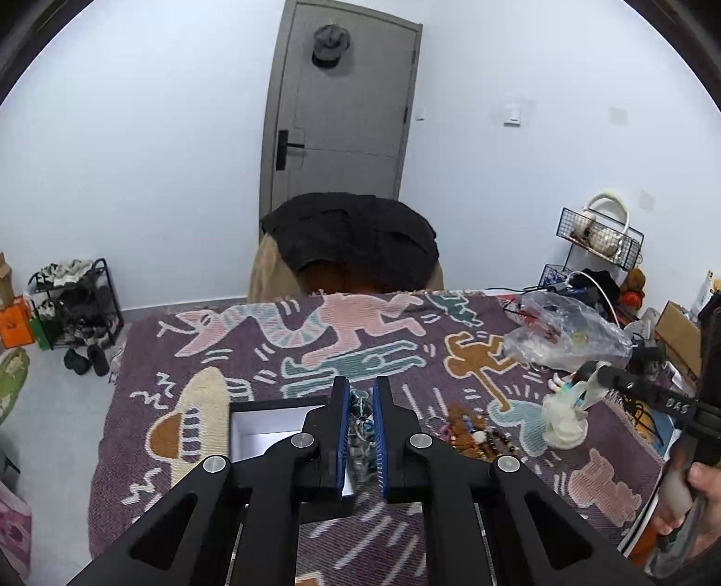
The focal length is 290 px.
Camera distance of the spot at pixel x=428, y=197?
The camera is 155 centimetres from the spot at pixel x=428, y=197.
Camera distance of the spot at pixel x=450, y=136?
The camera is 130 centimetres from the spot at pixel x=450, y=136.
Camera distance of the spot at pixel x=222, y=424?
The camera is 28 centimetres from the spot at pixel x=222, y=424.
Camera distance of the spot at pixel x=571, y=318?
The camera is 47 centimetres from the spot at pixel x=571, y=318.
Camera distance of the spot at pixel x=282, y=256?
The camera is 65 centimetres from the spot at pixel x=282, y=256.
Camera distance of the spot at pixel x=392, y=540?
The camera is 19 centimetres from the spot at pixel x=392, y=540.
